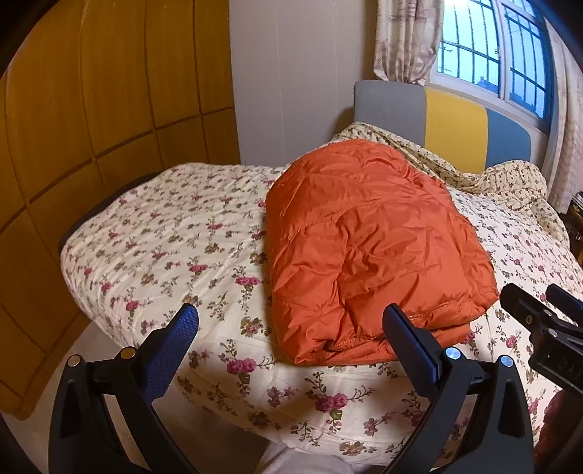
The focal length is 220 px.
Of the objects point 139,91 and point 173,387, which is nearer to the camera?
point 173,387

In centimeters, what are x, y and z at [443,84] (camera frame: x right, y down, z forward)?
(96.4, -101.7, 90.2)

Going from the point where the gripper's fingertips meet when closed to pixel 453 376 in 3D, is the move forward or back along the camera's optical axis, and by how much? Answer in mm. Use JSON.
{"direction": "back", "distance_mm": 81}

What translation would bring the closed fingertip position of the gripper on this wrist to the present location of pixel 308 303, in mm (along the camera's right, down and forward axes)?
(15, 17, 64)

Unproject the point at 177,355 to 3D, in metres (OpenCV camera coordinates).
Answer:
(-0.050, 0.048, 0.081)

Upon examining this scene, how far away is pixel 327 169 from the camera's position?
28.5 cm

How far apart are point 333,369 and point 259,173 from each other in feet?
1.775

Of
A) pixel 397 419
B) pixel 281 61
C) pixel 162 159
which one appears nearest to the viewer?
pixel 397 419

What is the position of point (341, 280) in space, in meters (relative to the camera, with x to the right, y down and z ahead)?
(0.047, 0.034, 0.207)

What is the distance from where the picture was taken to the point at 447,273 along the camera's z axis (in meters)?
0.175

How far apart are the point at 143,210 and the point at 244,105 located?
139.5cm

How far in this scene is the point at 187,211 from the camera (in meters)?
0.482

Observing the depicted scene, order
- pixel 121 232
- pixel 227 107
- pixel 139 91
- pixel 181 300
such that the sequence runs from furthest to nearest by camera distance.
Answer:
pixel 227 107, pixel 139 91, pixel 121 232, pixel 181 300

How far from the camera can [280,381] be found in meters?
0.196

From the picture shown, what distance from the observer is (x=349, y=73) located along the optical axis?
1.083m

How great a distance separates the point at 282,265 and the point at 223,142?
1596 mm

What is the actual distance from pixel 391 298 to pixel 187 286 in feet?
0.870

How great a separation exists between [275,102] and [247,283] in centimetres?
153.5

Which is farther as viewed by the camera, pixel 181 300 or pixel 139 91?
pixel 139 91

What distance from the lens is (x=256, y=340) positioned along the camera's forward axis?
22.9cm

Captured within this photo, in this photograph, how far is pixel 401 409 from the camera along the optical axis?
0.157 meters

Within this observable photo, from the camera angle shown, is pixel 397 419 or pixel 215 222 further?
pixel 215 222

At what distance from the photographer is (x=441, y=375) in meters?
0.056

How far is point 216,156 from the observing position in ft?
4.871

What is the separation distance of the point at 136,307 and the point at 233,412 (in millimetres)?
204

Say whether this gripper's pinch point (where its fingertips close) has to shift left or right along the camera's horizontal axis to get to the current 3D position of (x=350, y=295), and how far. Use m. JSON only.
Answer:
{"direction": "right", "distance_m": 0.053}

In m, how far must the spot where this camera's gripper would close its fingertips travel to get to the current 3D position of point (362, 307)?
0.079
